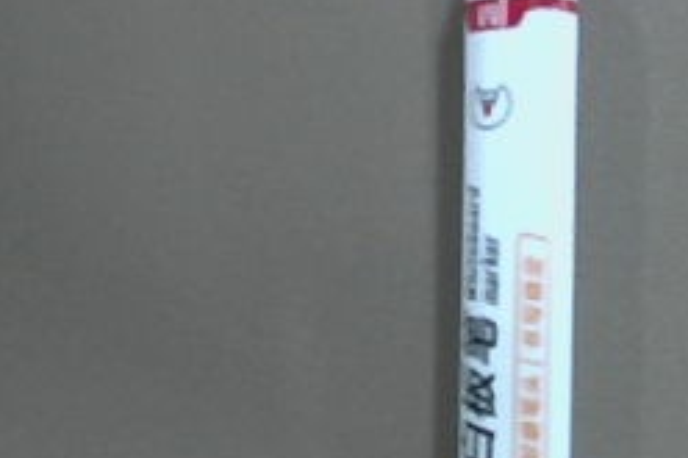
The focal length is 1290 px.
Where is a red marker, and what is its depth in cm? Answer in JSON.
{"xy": [522, 23], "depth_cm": 16.6}
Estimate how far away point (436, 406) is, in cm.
18.1
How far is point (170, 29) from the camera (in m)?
0.18
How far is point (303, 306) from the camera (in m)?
0.18
